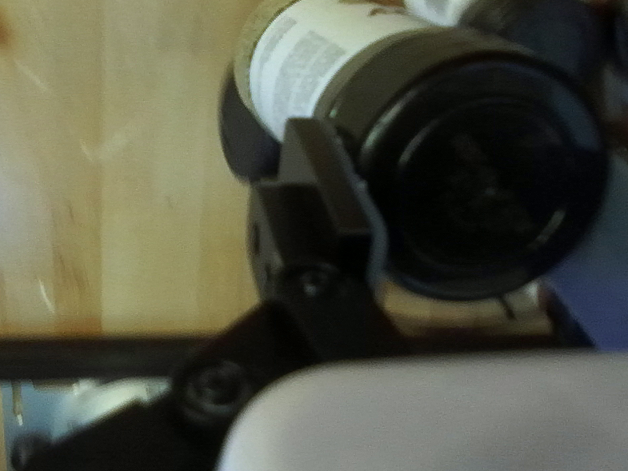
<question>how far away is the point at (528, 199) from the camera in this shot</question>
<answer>about 6.1 inches</answer>
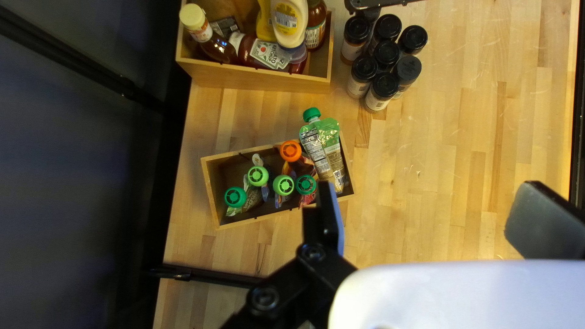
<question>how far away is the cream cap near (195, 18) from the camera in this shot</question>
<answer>about 18.6 inches</answer>
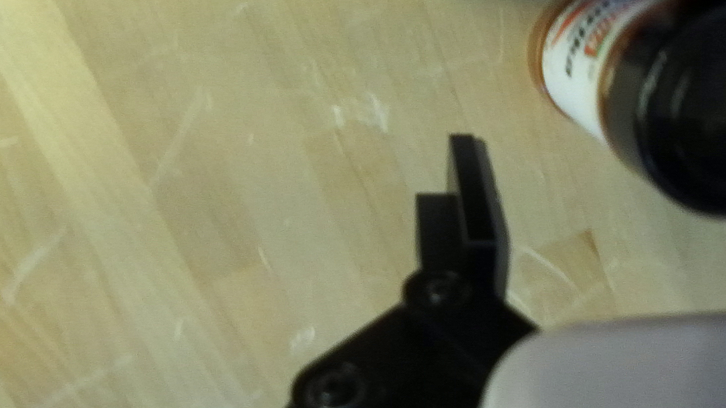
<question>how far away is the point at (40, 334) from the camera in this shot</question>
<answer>about 10.7 inches</answer>
